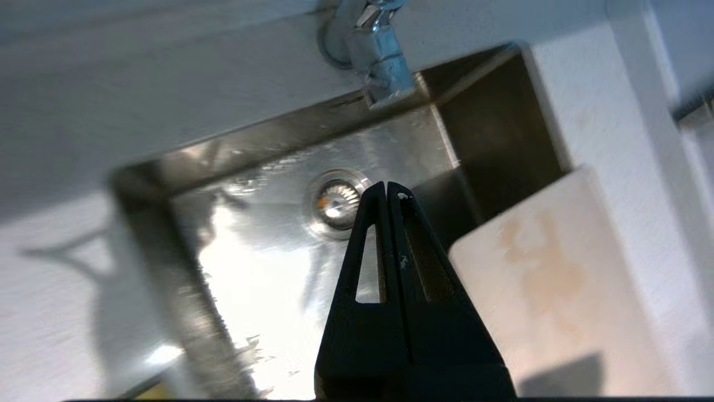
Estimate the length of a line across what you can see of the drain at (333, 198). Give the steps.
Physical size ≈ 11.7 cm
Edges: (319, 234), (346, 169)
Apparent size = √((346 - 319)² + (234 - 169)²) = 70 px
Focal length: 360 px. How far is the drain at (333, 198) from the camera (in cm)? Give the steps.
Distance from the camera = focal length × physical size / apparent size = 360 × 11.7 / 70 = 60.2 cm
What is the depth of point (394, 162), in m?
0.64
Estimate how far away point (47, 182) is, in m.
0.31
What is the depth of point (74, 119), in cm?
32.1
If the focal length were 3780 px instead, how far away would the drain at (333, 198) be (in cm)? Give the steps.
Distance from the camera = focal length × physical size / apparent size = 3780 × 11.7 / 70 = 631.8 cm
